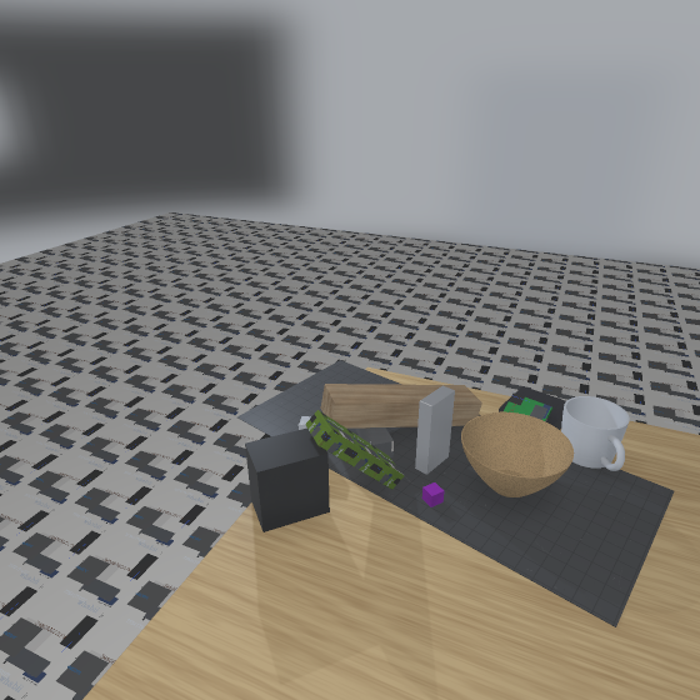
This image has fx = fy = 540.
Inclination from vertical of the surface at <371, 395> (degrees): 79 deg
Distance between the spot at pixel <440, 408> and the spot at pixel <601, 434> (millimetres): 227 millimeters
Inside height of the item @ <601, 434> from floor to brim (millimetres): 68 millimeters
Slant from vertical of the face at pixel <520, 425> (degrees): 23 deg
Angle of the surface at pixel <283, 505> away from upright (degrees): 0 deg
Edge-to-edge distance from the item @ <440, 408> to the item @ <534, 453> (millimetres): 24 millimeters
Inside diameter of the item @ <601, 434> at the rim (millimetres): 81 millimeters
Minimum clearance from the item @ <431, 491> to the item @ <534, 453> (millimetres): 49 millimeters
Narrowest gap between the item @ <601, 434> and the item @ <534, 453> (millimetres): 37 millimeters
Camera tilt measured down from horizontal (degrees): 27 deg
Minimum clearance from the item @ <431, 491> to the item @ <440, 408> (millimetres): 38 millimeters
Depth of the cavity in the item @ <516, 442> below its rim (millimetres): 69 millimeters
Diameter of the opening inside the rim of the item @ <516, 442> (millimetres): 140 millimeters
